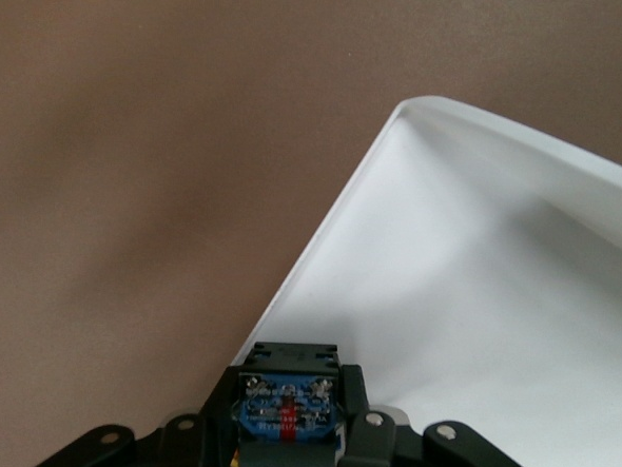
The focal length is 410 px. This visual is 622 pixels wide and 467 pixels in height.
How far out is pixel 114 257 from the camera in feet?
1.052

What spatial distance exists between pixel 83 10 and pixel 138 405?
1.010ft

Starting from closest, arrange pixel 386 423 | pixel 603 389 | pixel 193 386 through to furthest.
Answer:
1. pixel 386 423
2. pixel 603 389
3. pixel 193 386

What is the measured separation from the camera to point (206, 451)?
0.347 feet

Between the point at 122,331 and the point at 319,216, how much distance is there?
0.184 m

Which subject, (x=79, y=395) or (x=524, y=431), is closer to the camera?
(x=524, y=431)

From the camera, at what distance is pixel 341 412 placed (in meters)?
0.137

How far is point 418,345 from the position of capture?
0.184 m

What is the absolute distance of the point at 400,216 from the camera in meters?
0.168

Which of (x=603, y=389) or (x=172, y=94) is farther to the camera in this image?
(x=172, y=94)

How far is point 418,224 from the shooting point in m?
0.169

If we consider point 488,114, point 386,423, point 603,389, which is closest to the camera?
point 386,423

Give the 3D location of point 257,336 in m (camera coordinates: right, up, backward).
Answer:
(-0.023, -0.045, -0.177)

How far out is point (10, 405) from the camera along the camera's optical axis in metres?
0.348

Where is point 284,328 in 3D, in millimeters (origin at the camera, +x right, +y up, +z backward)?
(-12, -41, -177)

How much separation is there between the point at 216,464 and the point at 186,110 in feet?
0.817

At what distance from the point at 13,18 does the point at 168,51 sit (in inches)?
4.81

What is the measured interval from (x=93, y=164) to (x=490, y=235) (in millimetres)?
287

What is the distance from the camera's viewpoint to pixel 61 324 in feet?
1.092

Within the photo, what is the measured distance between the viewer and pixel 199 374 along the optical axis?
12.74 inches

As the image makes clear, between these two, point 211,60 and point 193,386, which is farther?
point 193,386

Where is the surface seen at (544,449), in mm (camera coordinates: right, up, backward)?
(103, -96, -175)

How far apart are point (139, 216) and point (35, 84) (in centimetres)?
12.7
